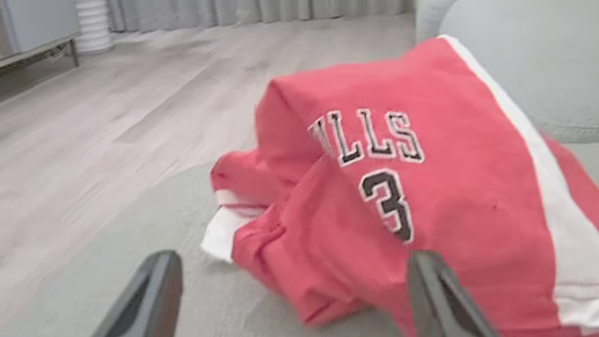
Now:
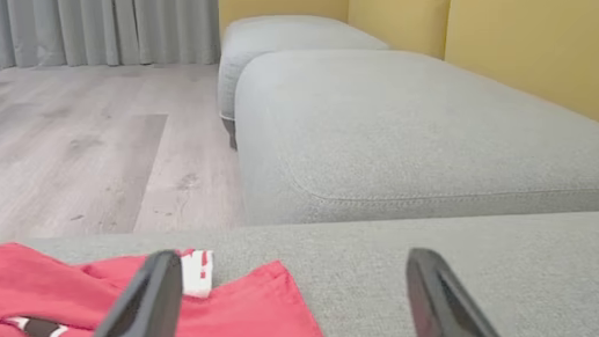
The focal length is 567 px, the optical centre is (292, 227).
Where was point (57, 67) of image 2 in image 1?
[254, 24]
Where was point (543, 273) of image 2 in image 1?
out of view
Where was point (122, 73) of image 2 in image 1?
[314, 27]
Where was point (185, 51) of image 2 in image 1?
[375, 2]
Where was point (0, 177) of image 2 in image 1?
[214, 123]
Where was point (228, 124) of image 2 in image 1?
hidden
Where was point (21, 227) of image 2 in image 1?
hidden
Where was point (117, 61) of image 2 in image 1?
[308, 16]
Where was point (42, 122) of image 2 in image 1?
[245, 74]
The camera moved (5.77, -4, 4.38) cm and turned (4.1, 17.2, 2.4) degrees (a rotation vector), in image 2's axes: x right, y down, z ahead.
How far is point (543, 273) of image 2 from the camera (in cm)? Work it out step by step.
Same point in image 1: out of view, so can't triangulate
Depth by eye ≈ 37.1 cm
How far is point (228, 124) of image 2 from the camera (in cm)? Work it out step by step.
Same point in image 1: hidden, so can't triangulate
Depth by eye ≈ 190.7 cm
